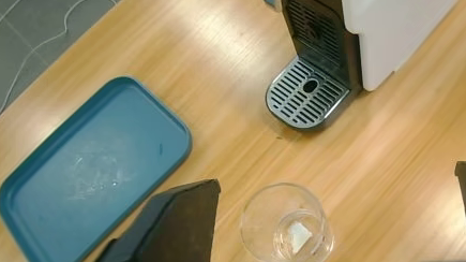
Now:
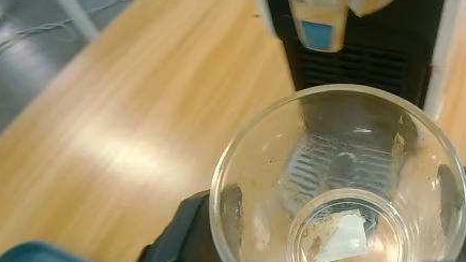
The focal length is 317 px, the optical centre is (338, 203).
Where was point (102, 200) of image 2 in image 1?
[172, 63]
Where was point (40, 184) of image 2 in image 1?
[139, 42]
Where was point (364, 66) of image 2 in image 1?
[317, 20]
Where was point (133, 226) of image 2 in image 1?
[185, 85]
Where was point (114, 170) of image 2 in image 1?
[182, 45]
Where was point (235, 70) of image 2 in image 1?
out of view
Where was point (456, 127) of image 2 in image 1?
[407, 79]
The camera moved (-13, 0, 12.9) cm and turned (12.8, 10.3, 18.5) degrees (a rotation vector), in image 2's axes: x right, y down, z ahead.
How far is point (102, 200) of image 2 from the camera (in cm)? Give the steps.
Same point in image 1: (172, 63)
Lens distortion: small
With the camera's turn undone = (172, 63) rotated by (-12.8, -10.3, -18.5) degrees = (75, 200)
Shift in x = 75 - 102 = -27 px
Pixels from centre = 75 - 338 = -263 px
Depth = (focal length * move right - pixels from centre * move ahead) / shift = (317 * (-13) - (-263) * 12.9) / (-27) = (-4121 - (-3392.7)) / (-27) = -728.3 / (-27) = 27.0 cm
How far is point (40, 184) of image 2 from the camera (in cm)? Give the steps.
Same point in image 1: (139, 42)
Lens distortion: small
With the camera's turn undone = (139, 42) rotated by (-12.8, -10.3, -18.5) degrees = (31, 189)
Shift in x = 31 - 40 = -9 px, too small to triangulate
Depth by eye ~ 28.8 cm
